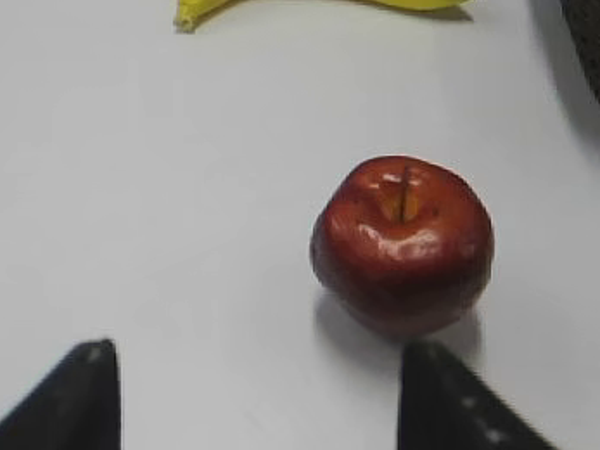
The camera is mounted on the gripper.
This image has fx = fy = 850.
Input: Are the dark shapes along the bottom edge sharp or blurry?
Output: They're blurry.
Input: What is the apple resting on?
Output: A plain white surface.
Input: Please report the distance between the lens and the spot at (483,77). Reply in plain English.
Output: About 492 mm.
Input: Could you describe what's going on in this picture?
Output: A shiny red apple sits on a white surface, with part of a yellow banana visible at the top edge. A dark object is cut off at the upper right, and two dark gripper fingers poke in from the bottom.
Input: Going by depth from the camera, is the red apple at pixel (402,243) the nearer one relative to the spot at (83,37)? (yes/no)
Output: yes
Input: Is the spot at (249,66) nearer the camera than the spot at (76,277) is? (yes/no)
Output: no
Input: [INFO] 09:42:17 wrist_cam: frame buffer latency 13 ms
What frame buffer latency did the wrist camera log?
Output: 13 ms
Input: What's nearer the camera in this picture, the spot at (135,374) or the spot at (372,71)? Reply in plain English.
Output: Looks like the spot at (135,374).
